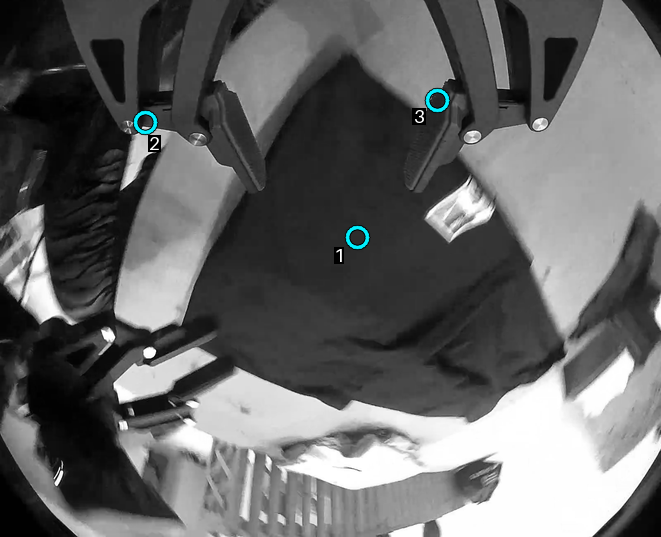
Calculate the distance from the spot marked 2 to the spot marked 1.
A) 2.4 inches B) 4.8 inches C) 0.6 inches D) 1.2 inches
B
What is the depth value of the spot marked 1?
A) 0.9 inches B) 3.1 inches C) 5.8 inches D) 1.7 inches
C
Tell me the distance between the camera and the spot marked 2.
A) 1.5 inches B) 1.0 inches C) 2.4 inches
C
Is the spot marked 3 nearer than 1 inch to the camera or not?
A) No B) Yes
A
